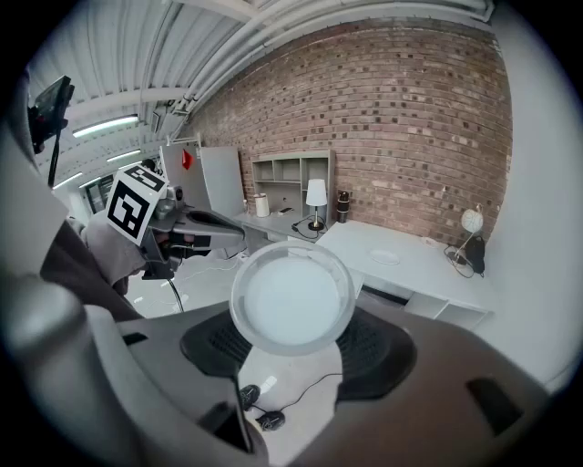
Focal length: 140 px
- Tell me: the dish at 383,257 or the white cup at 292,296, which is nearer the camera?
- The white cup, by the look of it.
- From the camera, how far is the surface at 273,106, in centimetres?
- It's 108.0 cm away.
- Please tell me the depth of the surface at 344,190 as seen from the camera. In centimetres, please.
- About 110.4 cm from the camera.
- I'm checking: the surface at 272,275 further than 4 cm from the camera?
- Yes
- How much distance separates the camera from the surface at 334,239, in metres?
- 0.912 m or so.
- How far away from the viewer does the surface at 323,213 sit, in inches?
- Approximately 48.8 in.
